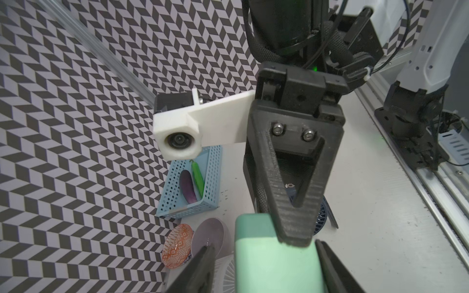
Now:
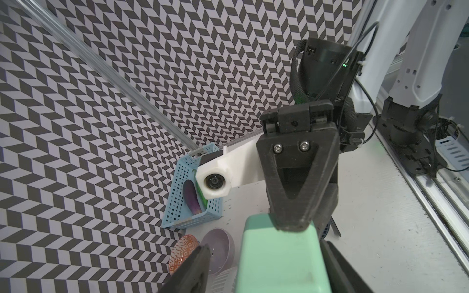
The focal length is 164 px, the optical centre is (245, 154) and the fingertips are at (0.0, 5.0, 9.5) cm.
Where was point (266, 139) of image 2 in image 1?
[262, 108]
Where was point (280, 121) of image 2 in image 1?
[286, 89]
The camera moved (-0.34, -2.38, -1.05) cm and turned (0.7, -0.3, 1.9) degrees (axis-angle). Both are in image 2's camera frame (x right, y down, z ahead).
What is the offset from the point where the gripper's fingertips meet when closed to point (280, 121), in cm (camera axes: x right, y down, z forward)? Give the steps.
In image 1: (286, 89)
Lens distortion: small
Without the rotation = (286, 89) rotated by (-0.7, 0.3, -1.9) degrees = (285, 90)
Disparity in y = 90 - 121 = -31 px
Pixels from centre = 90 - 154 = -64 px
Depth = (focal length × move down - pixels from centre × move ahead) / disparity = (164 × (-2.38) - (-64) × (-1.05)) / (-31) = (-390.32 - 67.2) / (-31) = -457.52 / (-31) = 14.8 cm
Right of the camera ≈ 3.2 cm
Down from the camera ≈ -2.8 cm
Offset = (right, down, depth) - fingertips = (3.2, -2.8, 14.8) - (0.0, 5.0, 9.5) = (3.2, -7.8, 5.3) cm
Between the fingers? no
